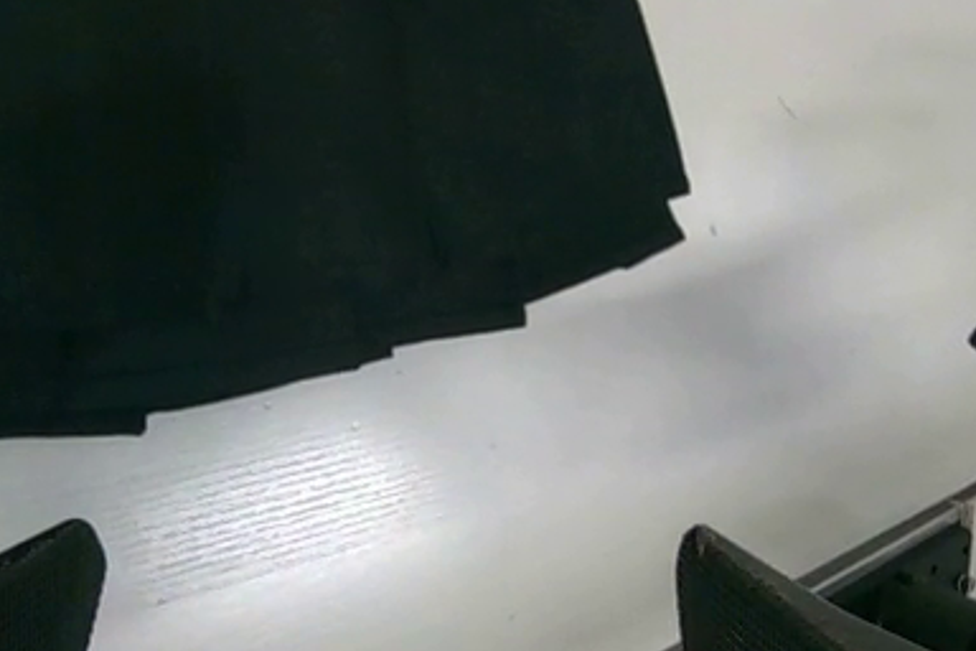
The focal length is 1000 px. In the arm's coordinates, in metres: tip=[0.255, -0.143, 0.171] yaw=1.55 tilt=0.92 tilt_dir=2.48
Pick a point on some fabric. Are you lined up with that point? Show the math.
Fabric: pixel (85, 120)
Going straight down, the gripper lands at: (77, 416)
Gap right in the image: about -0.002 m
Gap up in the image: about 0.070 m
Image right, in the arm's axes = (cos(yaw), sin(yaw)) = (cos(1.55), sin(1.55)) = (0.021, 1.000)
Image up, in the arm's axes = (-sin(yaw), cos(yaw)) = (-1.000, 0.021)
Move = gap right * image right + gap up * image up = -0.002 * (0.021, 1.000) + 0.070 * (-1.000, 0.021) = (-0.070, -0.001) m
New position = tip + move = (0.255, -0.143) + (-0.070, -0.001) = (0.185, -0.144) m
Distance to move = sqrt((-0.070)^2 + (-0.001)^2) = 0.070 m
Lined up (within 0.02 m)? 0.070 >= 0.02, so no
